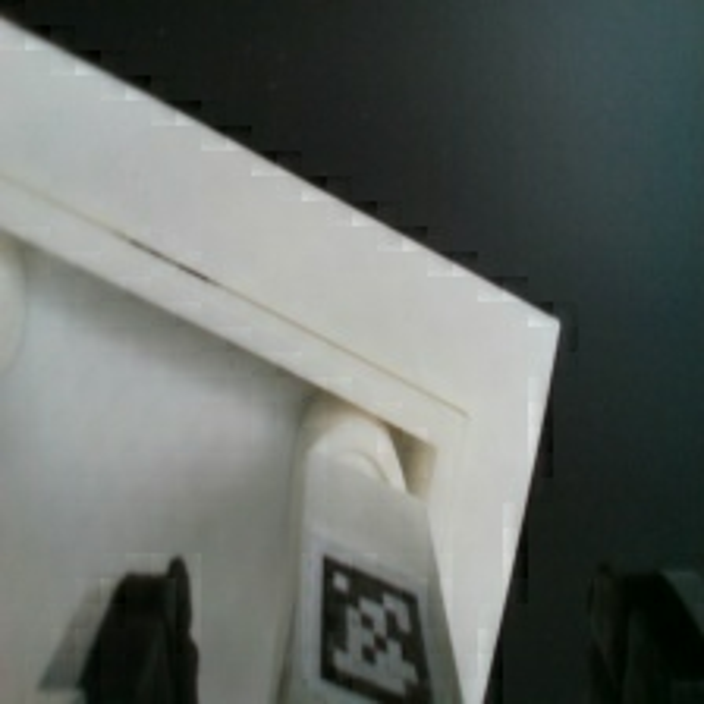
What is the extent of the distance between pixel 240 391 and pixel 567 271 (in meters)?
0.106

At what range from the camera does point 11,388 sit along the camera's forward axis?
0.476ft

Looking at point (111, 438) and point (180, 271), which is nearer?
point (180, 271)

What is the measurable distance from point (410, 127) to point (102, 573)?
0.122m

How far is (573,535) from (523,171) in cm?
7.2

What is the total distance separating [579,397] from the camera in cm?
16.6

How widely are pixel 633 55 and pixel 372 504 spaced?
0.386 feet

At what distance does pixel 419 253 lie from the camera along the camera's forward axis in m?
0.126

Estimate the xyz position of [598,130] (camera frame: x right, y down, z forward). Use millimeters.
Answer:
(76, -38, 157)

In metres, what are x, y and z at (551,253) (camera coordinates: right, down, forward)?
(0.063, -0.017, 0.160)

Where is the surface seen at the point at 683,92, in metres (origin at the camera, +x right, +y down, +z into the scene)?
(0.104, -0.046, 0.159)

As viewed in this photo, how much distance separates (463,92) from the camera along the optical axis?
152 mm

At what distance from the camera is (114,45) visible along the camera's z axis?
5.61 inches

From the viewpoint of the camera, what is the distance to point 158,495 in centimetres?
15.2

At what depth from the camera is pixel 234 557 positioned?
0.157 m

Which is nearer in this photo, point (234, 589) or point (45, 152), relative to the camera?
point (45, 152)

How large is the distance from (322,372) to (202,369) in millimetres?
44

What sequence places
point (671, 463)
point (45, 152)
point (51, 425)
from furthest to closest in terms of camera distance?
point (671, 463), point (51, 425), point (45, 152)

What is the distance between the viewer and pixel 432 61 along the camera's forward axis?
0.151m

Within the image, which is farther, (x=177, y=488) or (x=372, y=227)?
(x=177, y=488)

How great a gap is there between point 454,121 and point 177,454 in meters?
0.102

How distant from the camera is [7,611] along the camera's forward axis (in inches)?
5.99

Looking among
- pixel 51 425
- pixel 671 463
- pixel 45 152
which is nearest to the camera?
pixel 45 152
